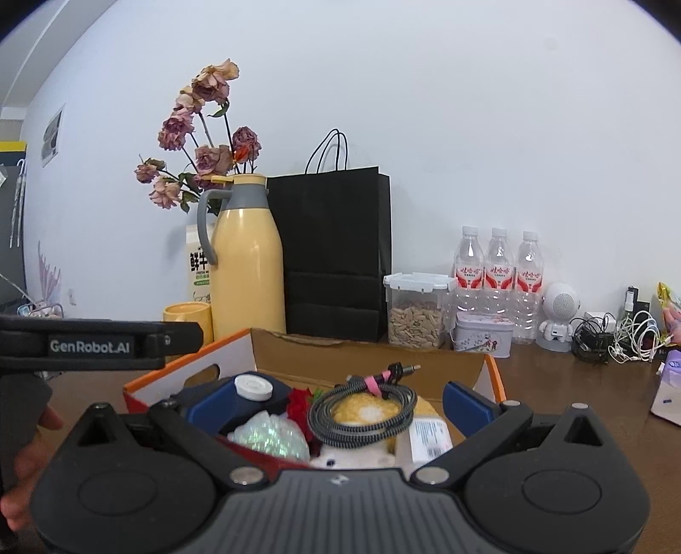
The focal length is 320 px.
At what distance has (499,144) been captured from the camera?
0.54 metres

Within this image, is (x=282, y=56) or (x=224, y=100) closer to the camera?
(x=224, y=100)

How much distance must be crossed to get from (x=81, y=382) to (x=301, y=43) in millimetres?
900

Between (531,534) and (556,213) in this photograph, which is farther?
(556,213)

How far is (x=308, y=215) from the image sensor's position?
23.84 inches

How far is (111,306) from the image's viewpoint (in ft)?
3.54

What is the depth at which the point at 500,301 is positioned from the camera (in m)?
0.56

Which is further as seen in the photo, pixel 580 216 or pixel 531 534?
pixel 580 216

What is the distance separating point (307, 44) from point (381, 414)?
2.803ft

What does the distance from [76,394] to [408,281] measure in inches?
22.77

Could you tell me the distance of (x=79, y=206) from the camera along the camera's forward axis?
1073mm

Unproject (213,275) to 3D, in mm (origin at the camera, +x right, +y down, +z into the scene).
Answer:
(-226, -56, 524)

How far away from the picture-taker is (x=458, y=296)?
0.58m

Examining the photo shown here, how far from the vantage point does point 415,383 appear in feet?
1.25

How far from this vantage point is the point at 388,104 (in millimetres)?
591

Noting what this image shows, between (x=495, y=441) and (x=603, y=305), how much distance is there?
711mm

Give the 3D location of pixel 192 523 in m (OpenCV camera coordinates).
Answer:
(-0.025, 0.036, 0.039)

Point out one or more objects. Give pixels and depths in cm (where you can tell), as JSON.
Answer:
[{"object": "white round cap", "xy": [254, 388], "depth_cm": 30.5}, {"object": "coiled braided cable", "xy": [361, 414]}, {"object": "open cardboard box", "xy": [366, 355], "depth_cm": 39.3}]
